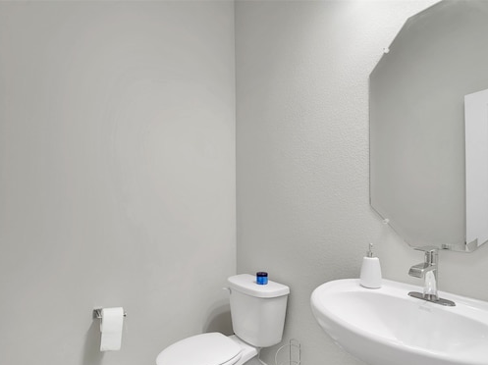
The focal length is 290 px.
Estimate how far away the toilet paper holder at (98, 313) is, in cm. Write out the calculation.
Endpoints: (92, 314), (124, 311)
True size ≈ 18.2 cm
Size in the image = √((124 - 92)² + (314 - 311)²) = 32 px
Depth = focal length · true size / size in the image = 290 · 18.2 / 32 = 164.9 cm
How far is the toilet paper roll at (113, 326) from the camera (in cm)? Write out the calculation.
Endpoints: (111, 307), (111, 351)
True size ≈ 23.3 cm
Size in the image = 351 - 307 = 44 px
Depth = focal length · true size / size in the image = 290 · 23.3 / 44 = 153.6 cm
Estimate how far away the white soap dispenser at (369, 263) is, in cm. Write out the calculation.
Endpoints: (370, 243), (370, 288)
True size ≈ 17.5 cm
Size in the image = 288 - 243 = 45 px
Depth = focal length · true size / size in the image = 290 · 17.5 / 45 = 112.8 cm
